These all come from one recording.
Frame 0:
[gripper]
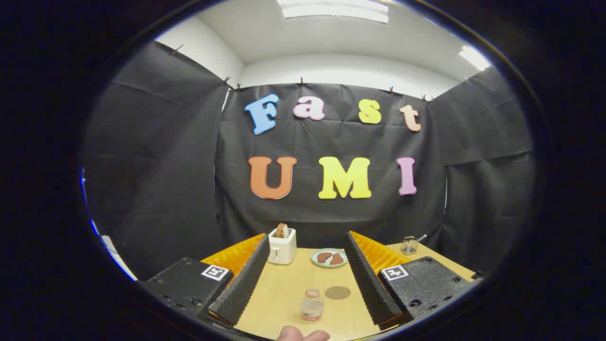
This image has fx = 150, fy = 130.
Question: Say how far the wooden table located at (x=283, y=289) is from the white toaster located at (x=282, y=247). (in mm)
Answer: 227 millimeters

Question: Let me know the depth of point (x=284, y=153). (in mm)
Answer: 1011 millimeters

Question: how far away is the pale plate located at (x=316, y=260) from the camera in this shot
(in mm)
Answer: 687 millimeters

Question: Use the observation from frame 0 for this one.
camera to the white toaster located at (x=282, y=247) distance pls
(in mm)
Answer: 626 millimeters

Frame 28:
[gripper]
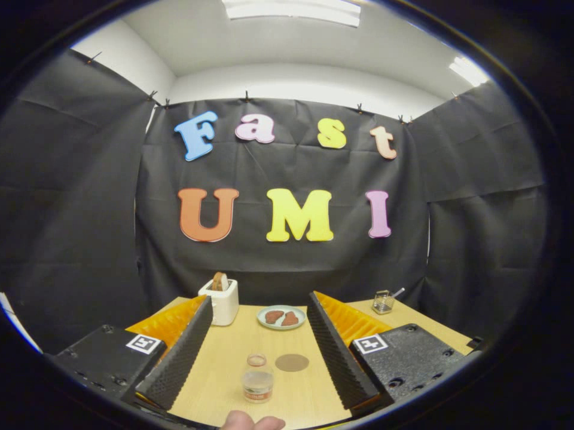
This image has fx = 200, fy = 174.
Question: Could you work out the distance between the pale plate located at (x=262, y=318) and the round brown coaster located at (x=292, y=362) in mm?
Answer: 300 millimeters

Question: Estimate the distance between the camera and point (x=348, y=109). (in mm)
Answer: 1202 millimeters

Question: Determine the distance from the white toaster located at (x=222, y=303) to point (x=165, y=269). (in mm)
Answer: 485 millimeters

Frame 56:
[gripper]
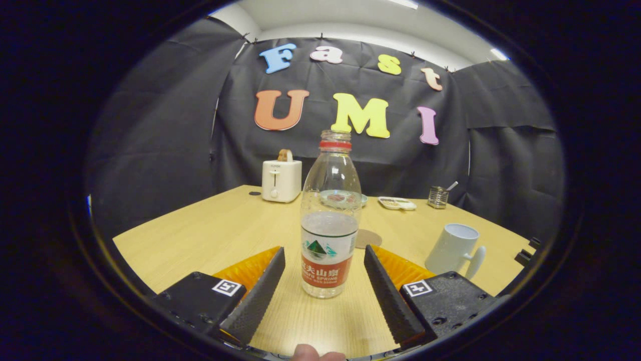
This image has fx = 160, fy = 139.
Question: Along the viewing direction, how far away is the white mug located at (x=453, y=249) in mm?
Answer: 183 millimeters

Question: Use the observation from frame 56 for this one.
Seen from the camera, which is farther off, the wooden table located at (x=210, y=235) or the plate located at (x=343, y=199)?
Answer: the wooden table

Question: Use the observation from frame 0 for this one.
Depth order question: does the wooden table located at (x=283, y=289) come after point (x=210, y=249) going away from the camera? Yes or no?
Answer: no

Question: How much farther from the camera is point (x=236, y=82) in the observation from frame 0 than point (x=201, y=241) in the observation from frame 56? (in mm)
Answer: 824 millimeters

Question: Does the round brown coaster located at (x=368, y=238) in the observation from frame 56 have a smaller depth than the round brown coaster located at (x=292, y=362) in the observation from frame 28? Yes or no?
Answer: yes

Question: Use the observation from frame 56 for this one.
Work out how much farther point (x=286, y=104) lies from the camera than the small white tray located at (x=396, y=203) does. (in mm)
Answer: 175 millimeters

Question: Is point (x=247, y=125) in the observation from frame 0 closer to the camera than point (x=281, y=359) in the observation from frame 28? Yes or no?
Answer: no

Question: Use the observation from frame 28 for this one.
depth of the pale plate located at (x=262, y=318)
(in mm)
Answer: 683 millimeters

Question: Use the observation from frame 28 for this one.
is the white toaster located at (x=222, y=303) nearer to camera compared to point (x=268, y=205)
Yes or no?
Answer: yes

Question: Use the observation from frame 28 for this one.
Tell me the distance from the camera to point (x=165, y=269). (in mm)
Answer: 845 millimeters

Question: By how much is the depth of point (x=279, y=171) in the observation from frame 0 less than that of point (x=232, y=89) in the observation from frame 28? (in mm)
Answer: 150 millimeters

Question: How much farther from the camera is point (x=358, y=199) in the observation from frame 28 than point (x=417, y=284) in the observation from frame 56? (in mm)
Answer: 1002 millimeters

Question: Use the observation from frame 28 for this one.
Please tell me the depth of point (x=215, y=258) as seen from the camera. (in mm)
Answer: 888 millimeters

